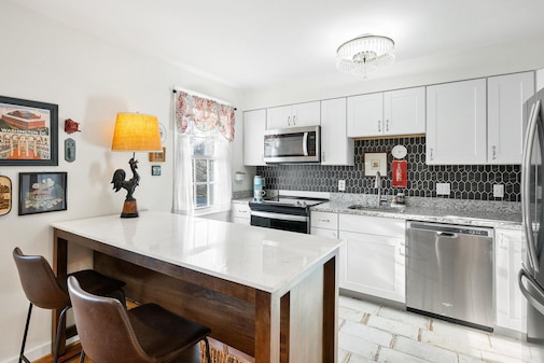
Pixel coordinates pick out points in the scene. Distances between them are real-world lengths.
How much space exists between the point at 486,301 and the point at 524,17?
2196 mm

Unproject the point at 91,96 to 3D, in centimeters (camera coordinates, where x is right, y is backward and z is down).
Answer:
(-145, -226, -69)

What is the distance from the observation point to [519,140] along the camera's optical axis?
2.52m

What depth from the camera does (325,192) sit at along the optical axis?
3845 millimetres

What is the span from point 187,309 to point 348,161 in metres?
2.35

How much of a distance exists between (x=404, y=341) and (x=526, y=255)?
112 centimetres

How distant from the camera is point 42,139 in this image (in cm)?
200

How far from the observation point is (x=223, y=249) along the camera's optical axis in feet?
4.88

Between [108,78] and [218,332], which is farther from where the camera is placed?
[108,78]

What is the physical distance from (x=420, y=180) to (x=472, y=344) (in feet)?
5.02

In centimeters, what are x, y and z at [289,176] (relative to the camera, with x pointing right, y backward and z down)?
(24, -412, -9)

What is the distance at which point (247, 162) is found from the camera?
411 cm

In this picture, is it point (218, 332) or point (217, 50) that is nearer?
point (218, 332)

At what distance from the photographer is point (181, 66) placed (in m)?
3.03

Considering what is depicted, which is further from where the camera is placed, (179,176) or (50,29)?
(179,176)

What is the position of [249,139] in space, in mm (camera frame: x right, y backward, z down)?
(-325, -4058, -600)

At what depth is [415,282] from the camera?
8.97 feet

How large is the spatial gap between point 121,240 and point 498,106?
10.4 ft

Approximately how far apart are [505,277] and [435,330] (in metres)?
0.69

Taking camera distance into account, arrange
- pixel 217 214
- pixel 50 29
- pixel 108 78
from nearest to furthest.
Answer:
pixel 50 29 < pixel 108 78 < pixel 217 214

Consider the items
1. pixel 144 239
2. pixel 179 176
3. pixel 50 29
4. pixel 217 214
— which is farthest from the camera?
pixel 217 214

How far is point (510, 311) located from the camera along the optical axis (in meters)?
2.38

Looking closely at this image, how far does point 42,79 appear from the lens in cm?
197
